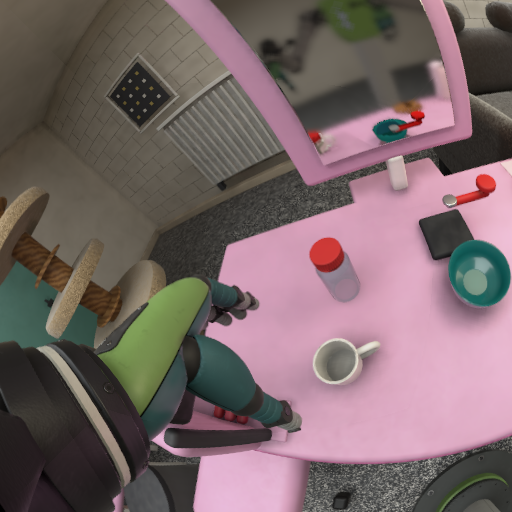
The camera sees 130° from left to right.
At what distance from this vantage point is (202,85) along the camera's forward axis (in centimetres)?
163.7

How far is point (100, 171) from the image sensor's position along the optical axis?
2.685m

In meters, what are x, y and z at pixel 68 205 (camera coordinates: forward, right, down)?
(2.266, -2.550, -0.687)

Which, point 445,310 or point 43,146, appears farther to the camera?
point 43,146

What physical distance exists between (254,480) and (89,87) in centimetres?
348.8

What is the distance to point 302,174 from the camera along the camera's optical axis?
18.61 inches

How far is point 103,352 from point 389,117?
19.44 inches

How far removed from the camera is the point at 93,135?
217.7 cm

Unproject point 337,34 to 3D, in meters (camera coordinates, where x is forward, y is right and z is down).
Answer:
(0.215, 0.129, -0.350)

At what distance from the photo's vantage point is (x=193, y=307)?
4.23 inches

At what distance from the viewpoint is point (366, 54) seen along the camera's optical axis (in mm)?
231

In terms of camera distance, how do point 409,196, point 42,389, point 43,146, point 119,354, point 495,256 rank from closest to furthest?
point 42,389 → point 119,354 → point 495,256 → point 409,196 → point 43,146

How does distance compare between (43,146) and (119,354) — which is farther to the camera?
(43,146)

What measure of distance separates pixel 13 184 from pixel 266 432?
138.87 inches

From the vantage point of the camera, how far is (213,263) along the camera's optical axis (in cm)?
210.3

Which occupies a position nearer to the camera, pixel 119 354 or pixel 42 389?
pixel 42 389

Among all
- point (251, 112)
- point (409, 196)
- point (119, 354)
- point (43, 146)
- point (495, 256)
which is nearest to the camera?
point (119, 354)

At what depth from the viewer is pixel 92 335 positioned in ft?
6.543

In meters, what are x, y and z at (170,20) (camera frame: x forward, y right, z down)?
(1.135, -0.784, -2.158)

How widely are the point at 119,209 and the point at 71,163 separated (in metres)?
1.100

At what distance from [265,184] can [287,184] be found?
335mm

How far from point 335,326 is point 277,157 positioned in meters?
2.330

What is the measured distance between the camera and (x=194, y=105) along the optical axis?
5.317 feet
